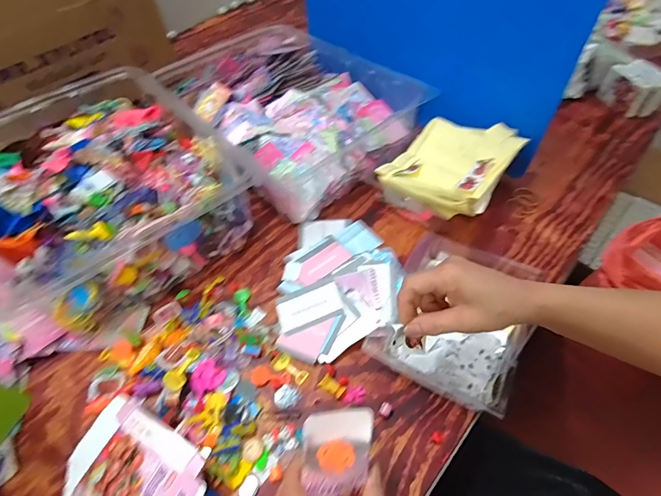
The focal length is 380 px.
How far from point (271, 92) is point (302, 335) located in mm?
461

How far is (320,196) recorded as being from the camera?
63.5 cm

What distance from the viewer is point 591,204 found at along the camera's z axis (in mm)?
638

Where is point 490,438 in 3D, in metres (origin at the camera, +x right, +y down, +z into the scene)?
(0.202, 0.241, 0.484)

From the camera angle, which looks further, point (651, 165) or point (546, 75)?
point (651, 165)

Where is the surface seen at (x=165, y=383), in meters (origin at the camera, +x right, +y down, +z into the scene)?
(-0.207, 0.170, 0.481)

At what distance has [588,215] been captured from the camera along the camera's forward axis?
2.044 ft

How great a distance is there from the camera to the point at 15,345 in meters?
0.507

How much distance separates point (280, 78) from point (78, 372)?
0.587m

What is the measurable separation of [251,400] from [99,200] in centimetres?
33.5

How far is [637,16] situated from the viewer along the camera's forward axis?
1045mm

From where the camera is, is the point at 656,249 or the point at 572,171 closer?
the point at 656,249

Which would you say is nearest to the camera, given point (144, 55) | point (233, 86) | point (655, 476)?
point (655, 476)

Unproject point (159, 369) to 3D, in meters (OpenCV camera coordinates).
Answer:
(-0.219, 0.155, 0.491)

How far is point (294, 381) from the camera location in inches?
19.16

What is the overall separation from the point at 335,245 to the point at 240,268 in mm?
153

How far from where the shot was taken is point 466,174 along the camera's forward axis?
0.601m

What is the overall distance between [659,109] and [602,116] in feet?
0.473

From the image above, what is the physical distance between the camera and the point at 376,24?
31.29 inches

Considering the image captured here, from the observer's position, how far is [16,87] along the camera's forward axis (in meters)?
0.734

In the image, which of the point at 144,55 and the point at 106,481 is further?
the point at 144,55

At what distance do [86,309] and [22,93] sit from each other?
1.767 feet

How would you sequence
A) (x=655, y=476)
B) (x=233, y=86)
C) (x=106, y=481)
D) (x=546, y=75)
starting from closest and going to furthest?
(x=106, y=481) < (x=655, y=476) < (x=546, y=75) < (x=233, y=86)
